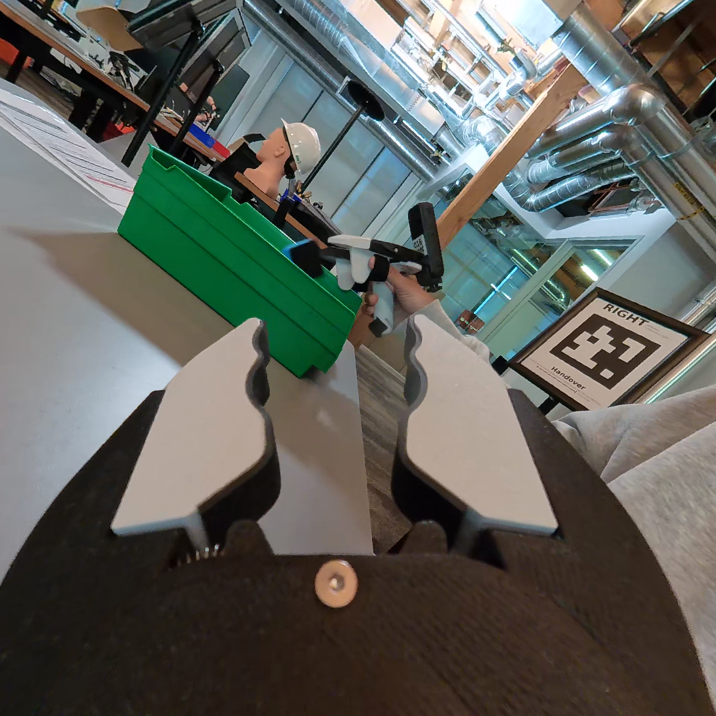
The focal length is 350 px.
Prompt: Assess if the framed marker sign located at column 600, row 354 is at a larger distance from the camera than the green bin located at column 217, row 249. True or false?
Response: true

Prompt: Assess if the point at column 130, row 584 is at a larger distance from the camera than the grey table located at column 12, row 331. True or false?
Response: false

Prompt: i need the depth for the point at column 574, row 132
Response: Roughly 246.9 centimetres.

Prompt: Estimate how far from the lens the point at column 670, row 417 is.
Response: Roughly 34.0 centimetres.

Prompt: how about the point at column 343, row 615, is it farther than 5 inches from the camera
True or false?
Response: false

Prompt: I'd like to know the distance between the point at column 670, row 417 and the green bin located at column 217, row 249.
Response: Looks like 46.9 centimetres.

